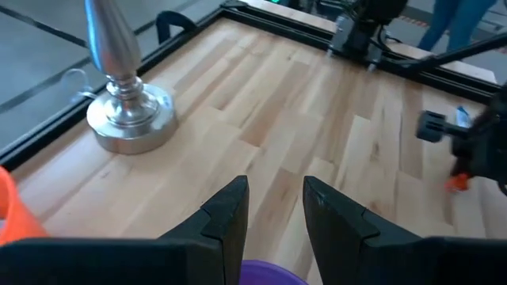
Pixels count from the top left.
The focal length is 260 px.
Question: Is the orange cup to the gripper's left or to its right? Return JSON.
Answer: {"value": "left"}

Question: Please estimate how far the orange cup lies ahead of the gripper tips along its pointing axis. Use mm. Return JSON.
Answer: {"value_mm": 80}

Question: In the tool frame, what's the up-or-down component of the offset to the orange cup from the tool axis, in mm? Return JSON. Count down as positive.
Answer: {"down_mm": 84}

